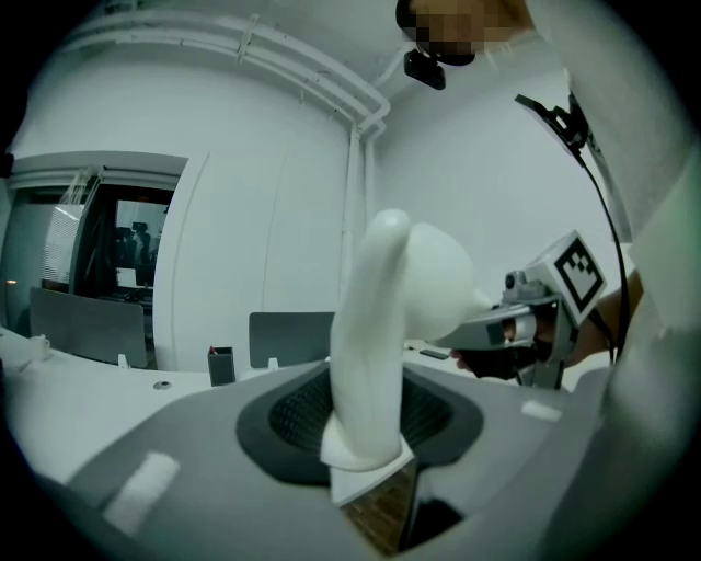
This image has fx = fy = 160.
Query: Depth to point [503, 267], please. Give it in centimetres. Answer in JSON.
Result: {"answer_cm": 73}
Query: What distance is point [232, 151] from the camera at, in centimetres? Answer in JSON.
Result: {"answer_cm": 69}
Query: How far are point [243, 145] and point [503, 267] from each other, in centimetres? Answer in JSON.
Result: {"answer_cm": 167}
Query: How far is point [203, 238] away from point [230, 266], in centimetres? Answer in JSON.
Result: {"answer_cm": 20}
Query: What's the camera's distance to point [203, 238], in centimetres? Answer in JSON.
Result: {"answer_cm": 63}
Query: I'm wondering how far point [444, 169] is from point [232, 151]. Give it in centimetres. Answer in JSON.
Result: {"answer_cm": 141}
